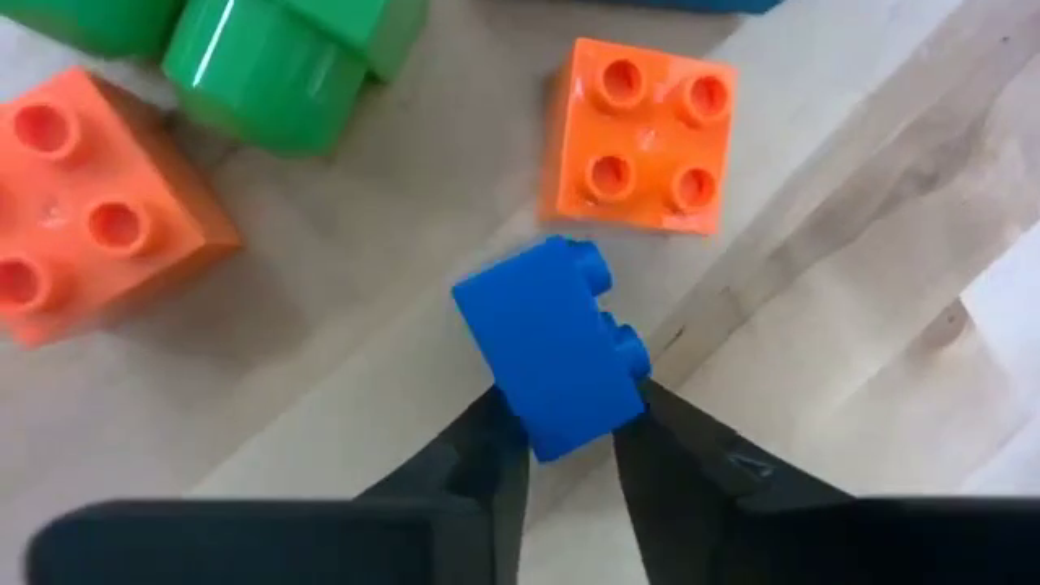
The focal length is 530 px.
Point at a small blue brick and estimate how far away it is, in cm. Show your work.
Pixel: (553, 351)
Opposite edges: (517, 254), (603, 433)
Size in pixels = sqrt((603 - 517)^2 + (433 - 254)^2) = 199 px
True size: about 3.1 cm
Distance from the camera = focal length * true size / size in pixels = 530 * 3.1 / 199 = 8.3 cm
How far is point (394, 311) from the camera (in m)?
0.109
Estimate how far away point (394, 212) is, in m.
0.107
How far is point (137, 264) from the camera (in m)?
0.082
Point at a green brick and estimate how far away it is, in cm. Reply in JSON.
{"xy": [286, 65], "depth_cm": 7.6}
